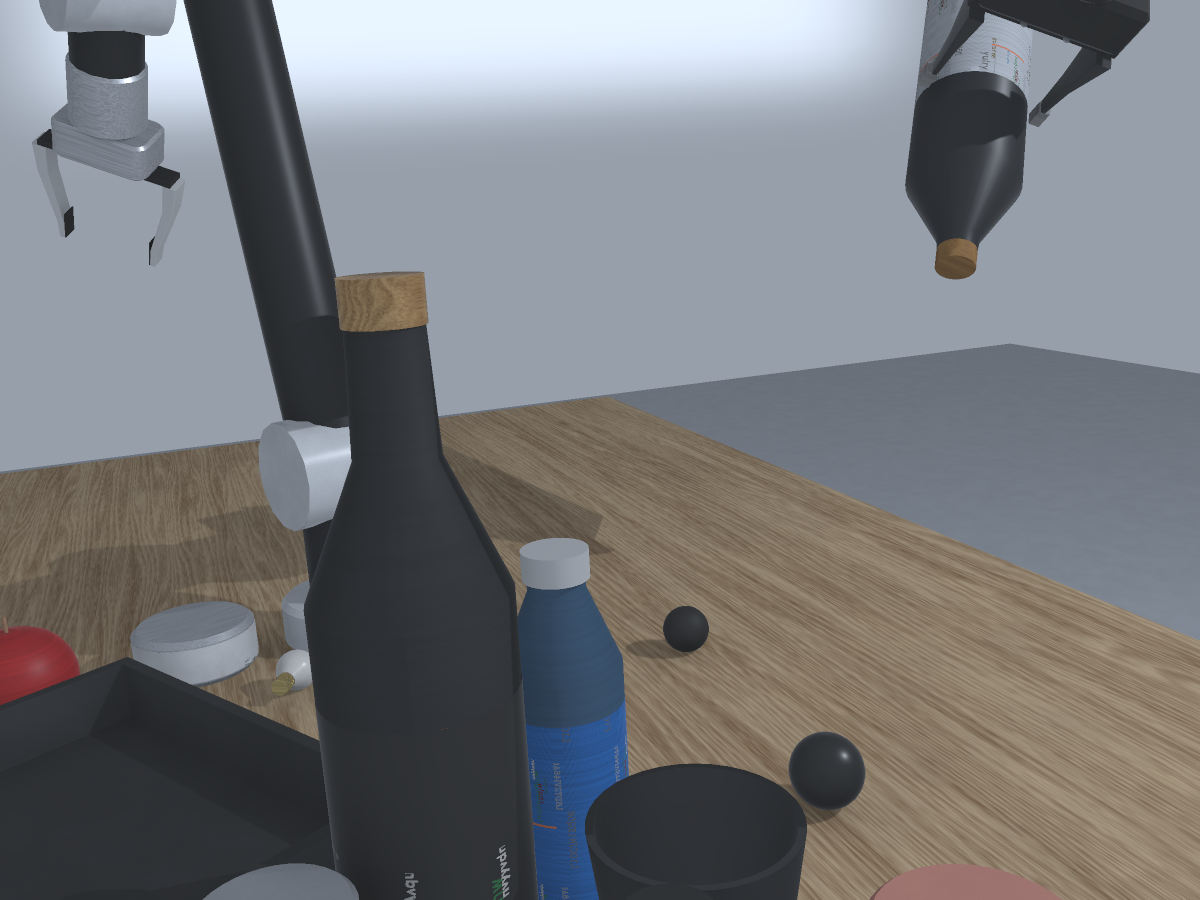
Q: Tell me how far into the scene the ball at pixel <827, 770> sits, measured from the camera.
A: 0.557 m
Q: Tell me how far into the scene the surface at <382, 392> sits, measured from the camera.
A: 0.363 m
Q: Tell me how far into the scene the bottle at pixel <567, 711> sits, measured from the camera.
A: 0.459 m
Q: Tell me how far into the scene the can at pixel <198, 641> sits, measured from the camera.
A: 0.753 m
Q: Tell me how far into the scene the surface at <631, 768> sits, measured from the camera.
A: 0.626 m
